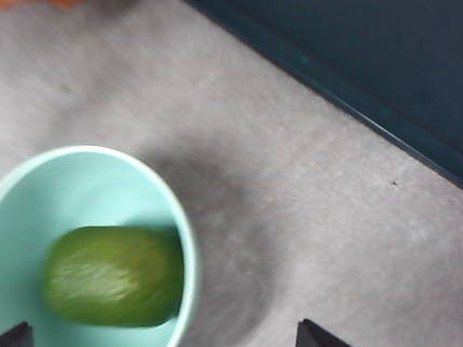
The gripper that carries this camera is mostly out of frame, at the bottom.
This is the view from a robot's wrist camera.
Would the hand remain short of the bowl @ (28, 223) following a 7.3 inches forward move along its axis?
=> no
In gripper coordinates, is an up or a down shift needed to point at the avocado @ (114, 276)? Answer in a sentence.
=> To aim directly at the avocado @ (114, 276), the end effector must shift, in its own frame, down.
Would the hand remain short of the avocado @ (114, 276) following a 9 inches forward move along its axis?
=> no
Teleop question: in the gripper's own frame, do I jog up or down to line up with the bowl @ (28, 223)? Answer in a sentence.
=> For pointing at the bowl @ (28, 223), the required vertical shift in gripper coordinates is down.
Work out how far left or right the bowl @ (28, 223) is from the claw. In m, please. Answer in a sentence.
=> The left-right offset of the bowl @ (28, 223) with respect to the end effector is 0.072 metres left.
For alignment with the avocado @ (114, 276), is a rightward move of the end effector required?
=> no
